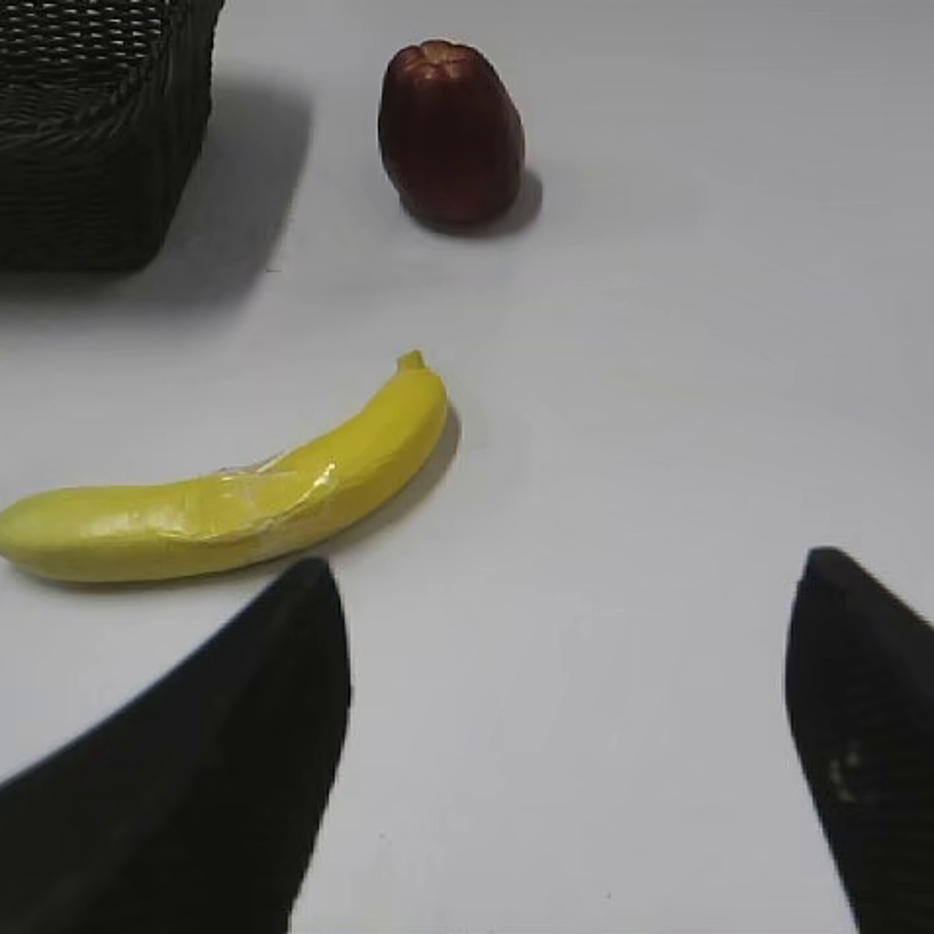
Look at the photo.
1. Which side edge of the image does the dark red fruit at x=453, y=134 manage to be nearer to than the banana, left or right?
right
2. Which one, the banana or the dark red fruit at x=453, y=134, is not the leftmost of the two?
the dark red fruit
